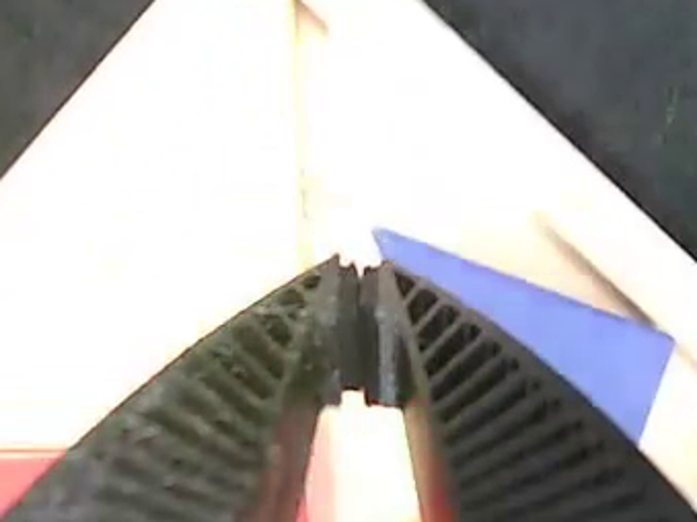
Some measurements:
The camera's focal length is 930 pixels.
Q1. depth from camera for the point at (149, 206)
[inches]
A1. About 5.7 inches

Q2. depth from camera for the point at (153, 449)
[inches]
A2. About 3.8 inches

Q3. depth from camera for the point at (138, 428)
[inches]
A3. About 3.9 inches

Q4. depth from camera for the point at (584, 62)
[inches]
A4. About 5.3 inches

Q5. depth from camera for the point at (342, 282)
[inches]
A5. About 5.1 inches

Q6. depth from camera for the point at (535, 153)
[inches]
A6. About 5.5 inches

